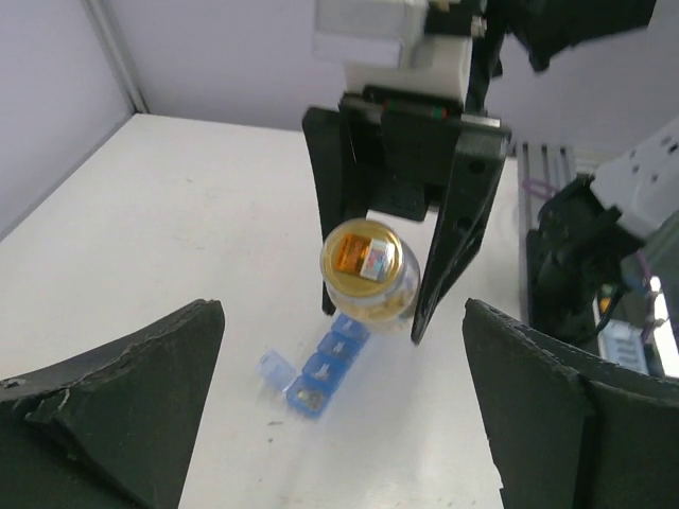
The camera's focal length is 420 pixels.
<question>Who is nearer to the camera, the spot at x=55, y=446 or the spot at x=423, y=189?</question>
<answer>It's the spot at x=55, y=446.</answer>
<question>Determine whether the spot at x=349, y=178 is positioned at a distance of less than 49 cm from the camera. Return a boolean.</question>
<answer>True</answer>
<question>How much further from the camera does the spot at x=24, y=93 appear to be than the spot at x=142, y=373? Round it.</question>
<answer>51 cm.</answer>
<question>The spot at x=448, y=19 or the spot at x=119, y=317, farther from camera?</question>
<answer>The spot at x=119, y=317, it's more distant.</answer>
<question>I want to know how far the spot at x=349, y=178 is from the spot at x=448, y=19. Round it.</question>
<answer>I get 10 cm.</answer>
